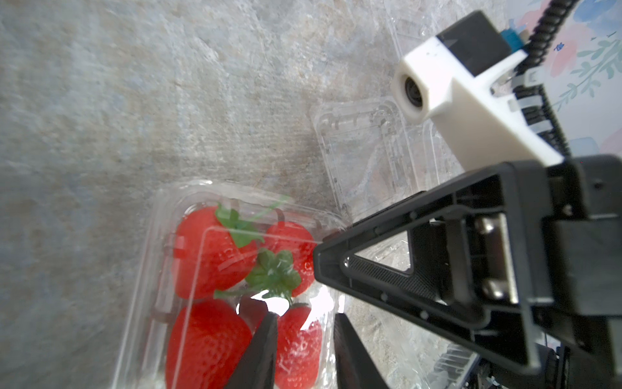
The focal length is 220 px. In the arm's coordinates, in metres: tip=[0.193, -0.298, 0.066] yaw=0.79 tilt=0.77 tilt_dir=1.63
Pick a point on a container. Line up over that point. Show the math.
Container: pixel (208, 249)
Where the gripper would land: (283, 304)
Error right in the image ≈ -0.037 m
Error up in the image ≈ 0.029 m
Image right, in the arm's axes = (cos(yaw), sin(yaw)) = (cos(0.79), sin(0.79)) = (0.704, 0.710)
Image up, in the arm's axes = (-sin(yaw), cos(yaw)) = (-0.710, 0.704)
Move = error right * image right + error up * image up = -0.037 * (0.704, 0.710) + 0.029 * (-0.710, 0.704) = (-0.047, -0.006) m
Goal = tip + move = (0.193, -0.298) + (-0.047, -0.006) = (0.146, -0.304) m
Distance to move = sqrt((-0.047)^2 + (-0.006)^2) = 0.047 m
Lined up to begin with (within 0.02 m)? 0.047 >= 0.02, so no
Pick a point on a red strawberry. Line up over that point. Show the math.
Red strawberry: pixel (217, 341)
Where the gripper would land: (283, 304)
Error right in the image ≈ -0.034 m
Error up in the image ≈ -0.006 m
Image right, in the arm's axes = (cos(yaw), sin(yaw)) = (cos(0.79), sin(0.79)) = (0.704, 0.710)
Image up, in the arm's axes = (-sin(yaw), cos(yaw)) = (-0.710, 0.704)
Move = error right * image right + error up * image up = -0.034 * (0.704, 0.710) + (-0.006) * (-0.710, 0.704) = (-0.020, -0.028) m
Goal = tip + move = (0.193, -0.298) + (-0.020, -0.028) = (0.173, -0.326) m
Distance to move = sqrt((-0.020)^2 + (-0.028)^2) = 0.034 m
Lined up to begin with (within 0.02 m)? 0.034 >= 0.02, so no
